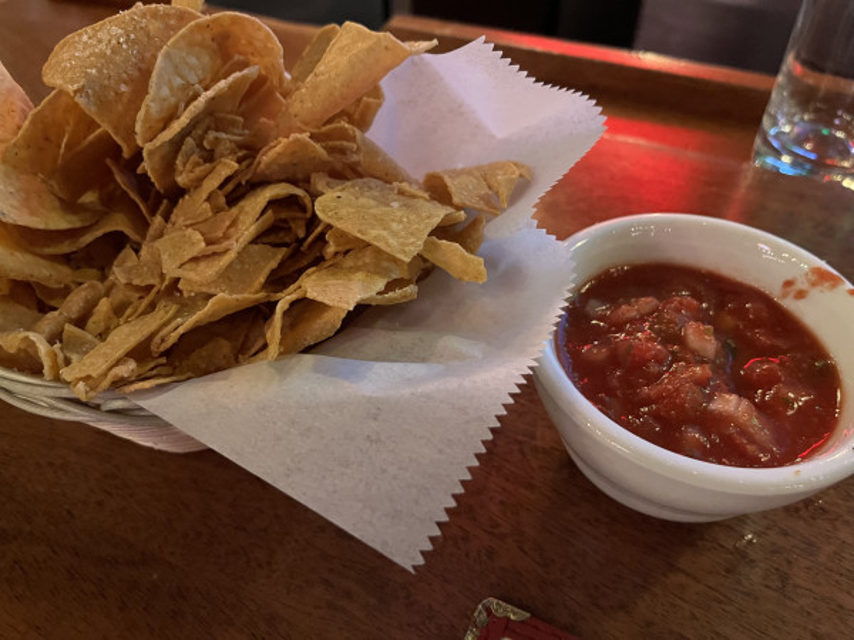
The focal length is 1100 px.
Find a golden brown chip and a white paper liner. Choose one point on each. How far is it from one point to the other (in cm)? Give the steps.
Golden brown chip: pixel (205, 66), depth ≈ 42.6 cm
White paper liner: pixel (416, 352), depth ≈ 41.0 cm
Difference in the image plane ≈ 13.8 cm
Depth difference = 42.6 - 41.0 = 1.6 cm
Distance = √(difference in the image plane² + depth difference²) = √(13.8² + 1.6²) = 13.9 cm
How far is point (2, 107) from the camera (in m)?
0.443
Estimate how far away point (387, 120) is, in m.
0.511
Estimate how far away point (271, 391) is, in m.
0.385
